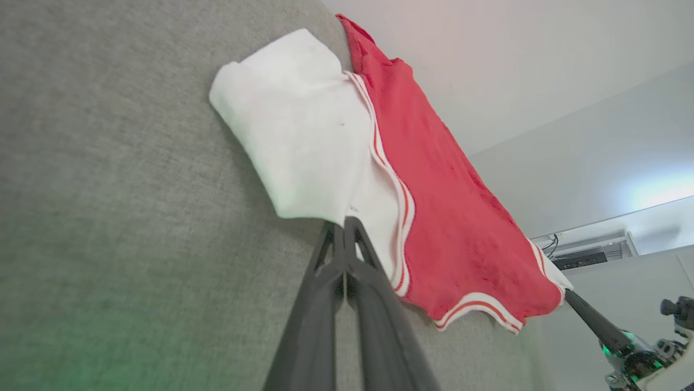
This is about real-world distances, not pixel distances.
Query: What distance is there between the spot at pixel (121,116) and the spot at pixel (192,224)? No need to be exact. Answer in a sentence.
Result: The spot at pixel (121,116) and the spot at pixel (192,224) sit about 2 inches from each other.
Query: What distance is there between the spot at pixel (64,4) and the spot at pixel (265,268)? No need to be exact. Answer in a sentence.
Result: The spot at pixel (64,4) and the spot at pixel (265,268) sit about 5 inches from each other.
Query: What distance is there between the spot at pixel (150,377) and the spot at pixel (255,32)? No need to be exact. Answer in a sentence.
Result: The spot at pixel (150,377) and the spot at pixel (255,32) sit about 7 inches from each other.
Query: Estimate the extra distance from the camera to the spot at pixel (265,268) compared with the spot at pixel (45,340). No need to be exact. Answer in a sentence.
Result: Along the optical axis, the spot at pixel (265,268) is offset behind the spot at pixel (45,340) by 2 inches.
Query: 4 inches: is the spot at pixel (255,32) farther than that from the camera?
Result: Yes.
